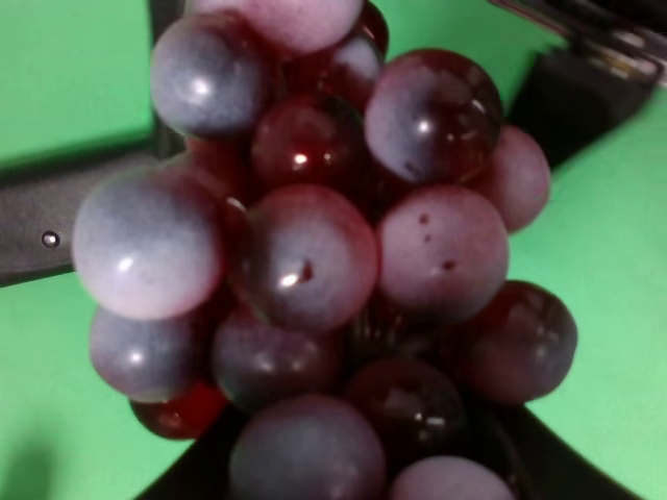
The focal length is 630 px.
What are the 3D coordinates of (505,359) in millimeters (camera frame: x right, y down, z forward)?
(25, 16, 91)

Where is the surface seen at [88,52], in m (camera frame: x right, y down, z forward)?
(-0.137, -0.109, 0.359)

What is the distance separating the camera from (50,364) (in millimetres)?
360

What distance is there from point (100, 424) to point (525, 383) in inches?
12.27

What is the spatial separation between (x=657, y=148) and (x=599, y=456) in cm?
15.6

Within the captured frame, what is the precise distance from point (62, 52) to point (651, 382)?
36.0cm

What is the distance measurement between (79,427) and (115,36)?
0.22 metres

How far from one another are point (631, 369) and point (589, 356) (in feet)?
0.07

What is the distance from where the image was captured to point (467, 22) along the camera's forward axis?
1.095ft

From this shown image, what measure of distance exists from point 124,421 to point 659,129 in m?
0.32

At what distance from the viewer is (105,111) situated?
0.36 m

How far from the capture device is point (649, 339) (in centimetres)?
31.6

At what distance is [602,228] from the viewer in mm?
324

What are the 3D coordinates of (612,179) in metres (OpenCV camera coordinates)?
(0.142, -0.034, 0.324)

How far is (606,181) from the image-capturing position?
1.065 feet

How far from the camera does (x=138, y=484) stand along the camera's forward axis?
13.61 inches

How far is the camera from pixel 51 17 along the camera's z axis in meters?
0.36

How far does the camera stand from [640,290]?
0.32m
